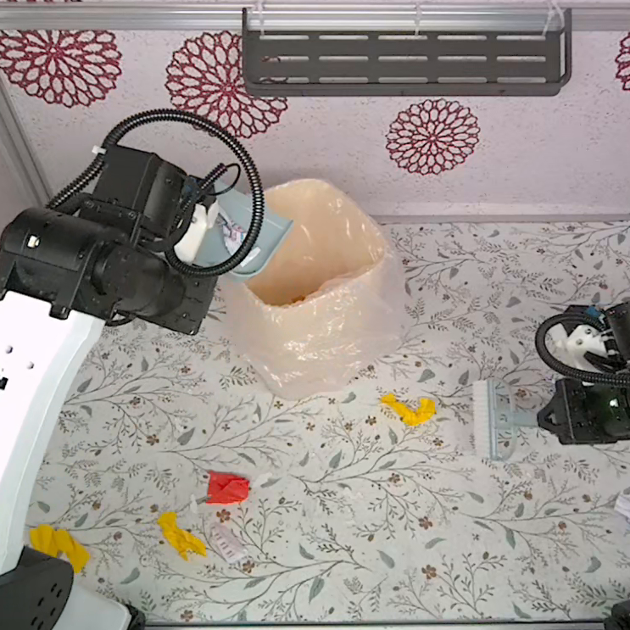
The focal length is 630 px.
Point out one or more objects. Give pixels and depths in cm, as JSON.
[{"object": "red paper scrap small", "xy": [220, 487], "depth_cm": 89.1}, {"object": "white pink scrap near yellow", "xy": [226, 540], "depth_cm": 85.2}]
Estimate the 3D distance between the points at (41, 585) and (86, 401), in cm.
57.3
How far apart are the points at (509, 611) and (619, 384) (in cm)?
37.6
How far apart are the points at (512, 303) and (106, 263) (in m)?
0.833
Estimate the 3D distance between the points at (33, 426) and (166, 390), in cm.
58.9
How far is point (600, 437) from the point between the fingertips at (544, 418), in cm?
10.4
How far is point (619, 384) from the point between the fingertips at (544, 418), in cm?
14.7
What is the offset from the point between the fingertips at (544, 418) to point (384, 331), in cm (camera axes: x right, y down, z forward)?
-18.1, -9.5, 9.0
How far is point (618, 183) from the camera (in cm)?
123.1
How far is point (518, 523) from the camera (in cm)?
87.5
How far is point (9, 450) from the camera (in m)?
0.403
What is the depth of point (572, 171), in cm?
121.0
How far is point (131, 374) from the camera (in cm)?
102.2
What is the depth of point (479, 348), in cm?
105.9
